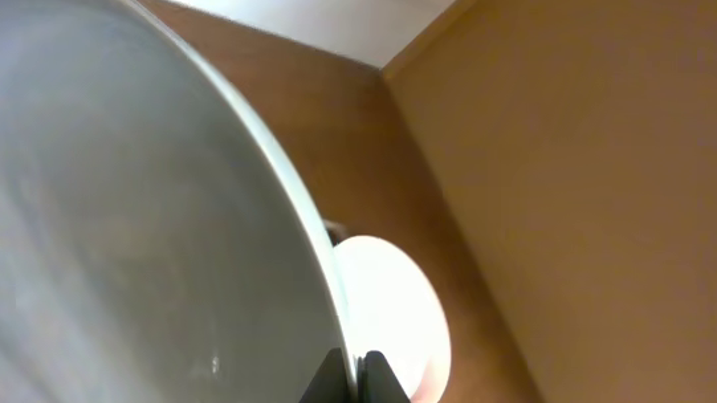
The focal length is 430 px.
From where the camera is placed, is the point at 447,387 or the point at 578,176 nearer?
the point at 447,387

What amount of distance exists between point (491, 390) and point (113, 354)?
515mm

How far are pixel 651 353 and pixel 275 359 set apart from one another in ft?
2.021

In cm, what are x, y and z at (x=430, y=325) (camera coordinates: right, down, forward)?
(8.4, 14.7, 50.5)

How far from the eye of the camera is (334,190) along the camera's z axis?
0.521 metres

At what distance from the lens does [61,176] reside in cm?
11.1

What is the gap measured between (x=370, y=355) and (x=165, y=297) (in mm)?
61

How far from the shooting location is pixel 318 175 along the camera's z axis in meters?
0.513

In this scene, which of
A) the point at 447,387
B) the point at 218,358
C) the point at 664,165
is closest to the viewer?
the point at 218,358

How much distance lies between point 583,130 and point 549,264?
0.195 meters

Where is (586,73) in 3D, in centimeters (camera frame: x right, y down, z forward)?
(31.5, -17.7, 60.0)

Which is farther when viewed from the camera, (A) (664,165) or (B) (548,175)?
(B) (548,175)

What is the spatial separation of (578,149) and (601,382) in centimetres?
32.3

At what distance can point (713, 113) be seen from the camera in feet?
1.707

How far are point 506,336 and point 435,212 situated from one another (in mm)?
211

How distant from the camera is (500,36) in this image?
0.672 metres

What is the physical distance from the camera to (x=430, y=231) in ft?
2.063

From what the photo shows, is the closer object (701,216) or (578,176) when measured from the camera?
(701,216)

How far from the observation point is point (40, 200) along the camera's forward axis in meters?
0.115

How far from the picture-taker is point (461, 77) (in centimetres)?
70.9

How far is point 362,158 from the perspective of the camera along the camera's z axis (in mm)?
599

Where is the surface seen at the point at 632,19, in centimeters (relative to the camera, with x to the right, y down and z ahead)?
(35.9, -23.8, 56.8)

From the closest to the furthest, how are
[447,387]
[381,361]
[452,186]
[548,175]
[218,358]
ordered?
[381,361]
[218,358]
[447,387]
[548,175]
[452,186]
